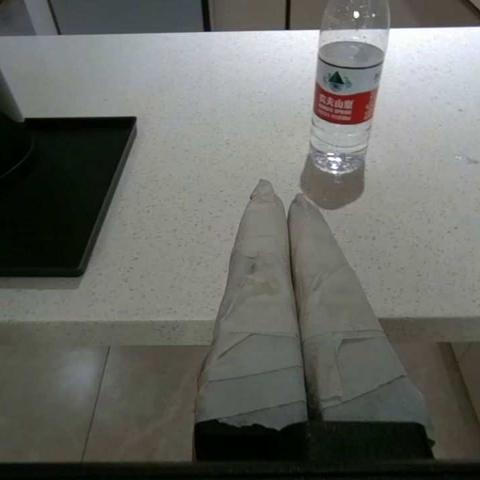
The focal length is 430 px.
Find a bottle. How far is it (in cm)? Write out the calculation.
Location: (355, 25)
Endpoints: (316, 79), (377, 89)
Apparent span = √((377 − 316)² + (89 − 79)²) = 62 px
Real span ≈ 5.7 cm
Depth = focal length × real span / apparent span = 430 × 5.7 / 62 = 39.5 cm
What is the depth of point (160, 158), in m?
0.48
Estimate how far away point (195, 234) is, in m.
0.40
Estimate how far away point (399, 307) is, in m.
0.34
